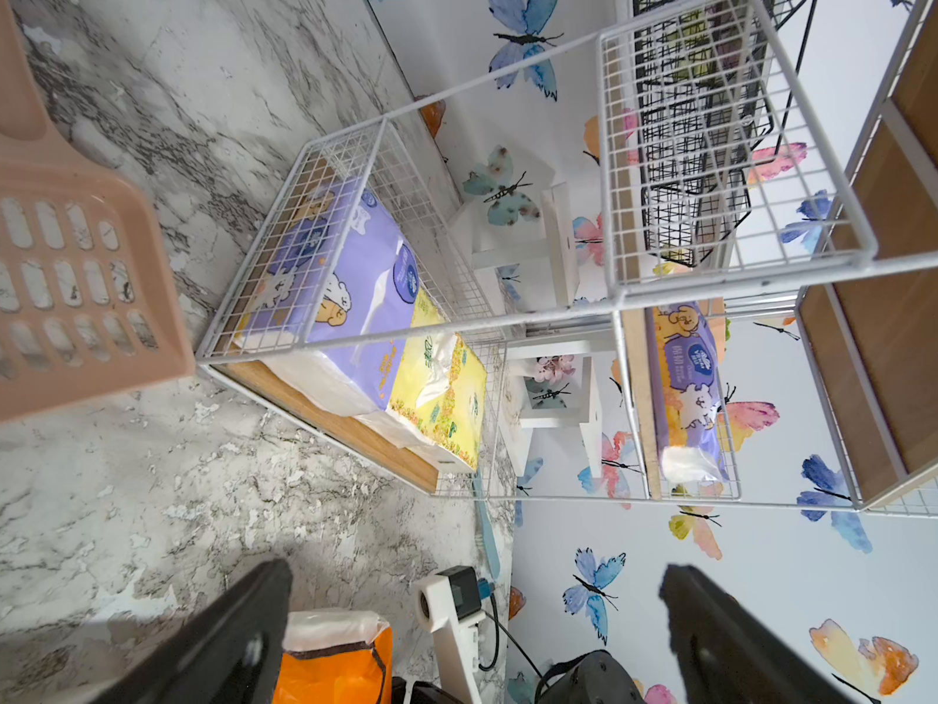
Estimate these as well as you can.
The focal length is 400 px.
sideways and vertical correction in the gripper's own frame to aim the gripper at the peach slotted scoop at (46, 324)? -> left 18.8 cm / up 2.3 cm
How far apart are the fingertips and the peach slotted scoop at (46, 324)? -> 21.4 cm
